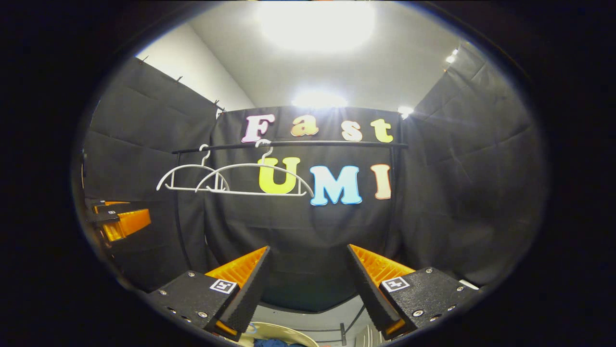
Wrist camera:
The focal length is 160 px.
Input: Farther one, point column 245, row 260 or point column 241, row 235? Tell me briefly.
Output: Point column 241, row 235 is the farther one.
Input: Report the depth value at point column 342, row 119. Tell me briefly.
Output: I'd say 125.3 cm.
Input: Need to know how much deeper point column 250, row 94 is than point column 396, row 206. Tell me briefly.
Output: Point column 250, row 94 is 144.9 cm farther back.
